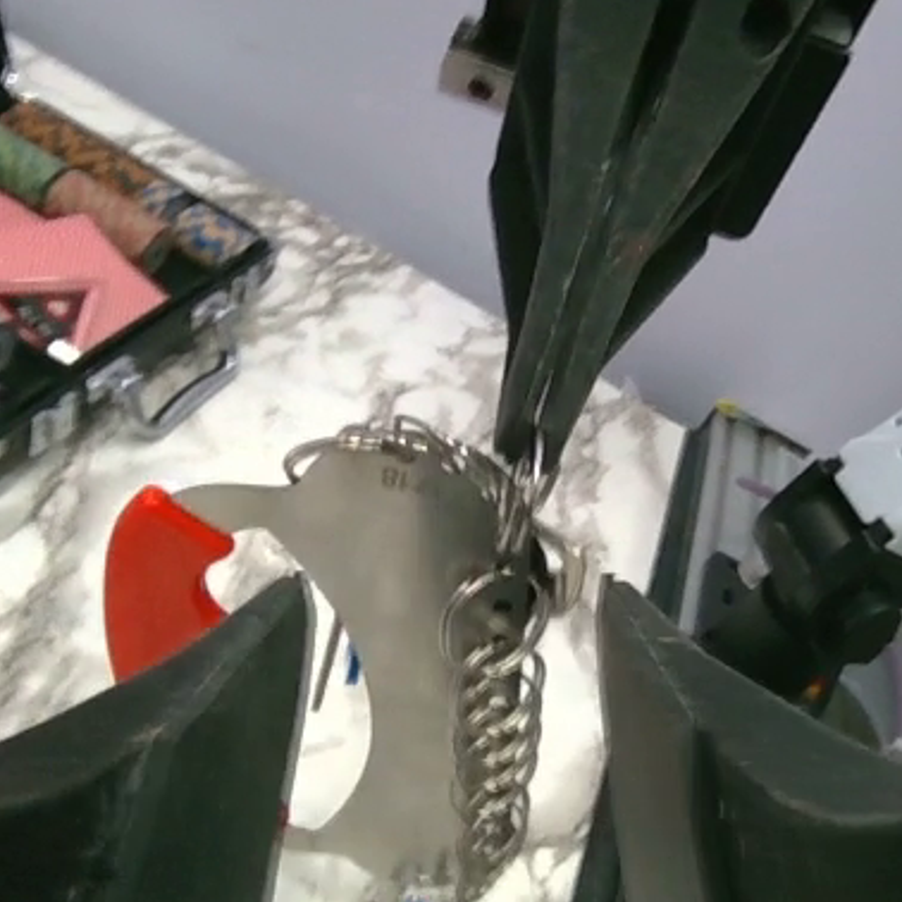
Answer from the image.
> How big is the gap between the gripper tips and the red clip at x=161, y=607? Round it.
0.06 m
